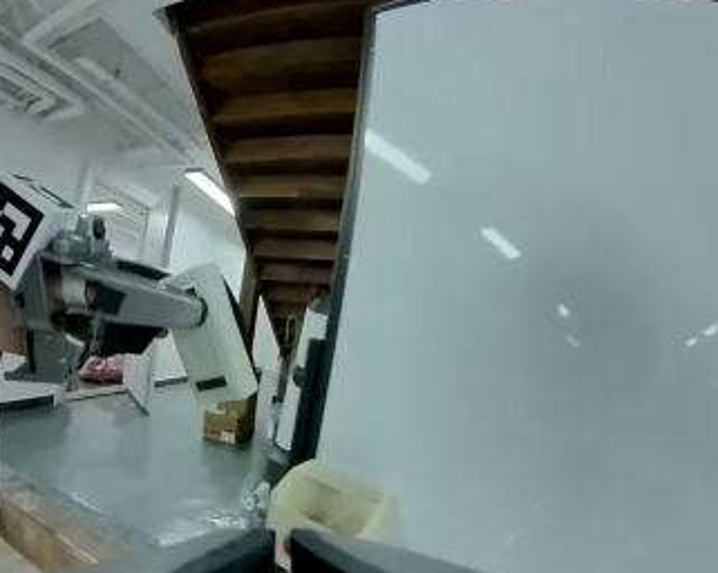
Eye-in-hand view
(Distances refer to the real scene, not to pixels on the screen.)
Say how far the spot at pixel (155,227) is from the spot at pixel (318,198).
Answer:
Somewhere around 66.7 in.
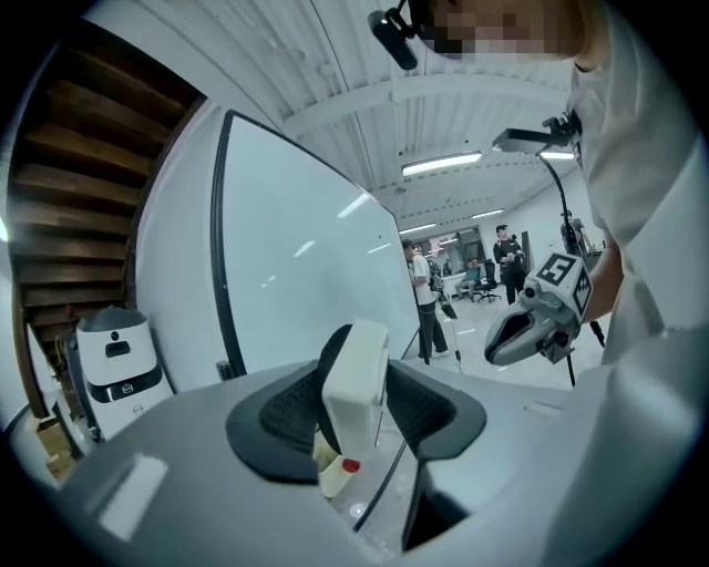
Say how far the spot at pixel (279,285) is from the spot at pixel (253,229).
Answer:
Somewhere around 4.9 in.
